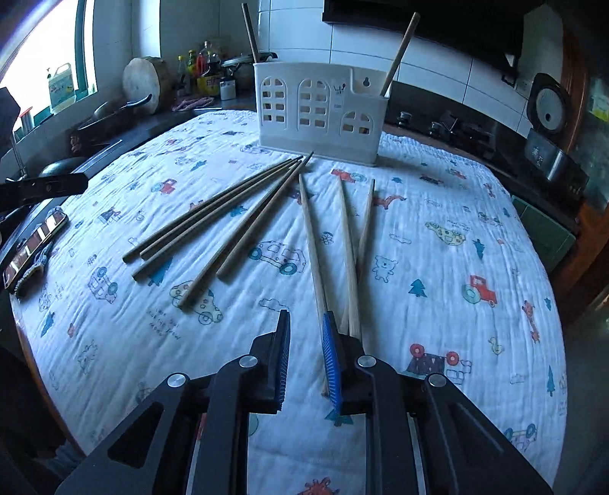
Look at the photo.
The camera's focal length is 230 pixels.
<question>The spot at pixel (411, 368) is how far from the camera?
A) 0.220 metres
B) 0.128 metres</question>
<answer>B</answer>
<question>The spot at pixel (346, 234) is how far from the camera?
A) 0.202 metres
B) 0.325 metres</question>
<answer>A</answer>
<question>The spot at pixel (203, 101) is how far from the camera?
A) 0.123 metres
B) 0.218 metres
C) 0.384 metres
D) 0.678 metres</question>
<answer>D</answer>
<question>The spot at pixel (202, 345) is how far from the camera?
A) 0.034 metres
B) 0.085 metres
C) 0.135 metres
D) 0.054 metres</question>
<answer>C</answer>
<question>The spot at pixel (278, 249) is how far from the camera?
A) 0.294 metres
B) 0.192 metres</question>
<answer>B</answer>
<question>The spot at pixel (131, 262) is how far from the camera?
A) 0.284 metres
B) 0.177 metres
C) 0.733 metres
D) 0.456 metres</question>
<answer>B</answer>
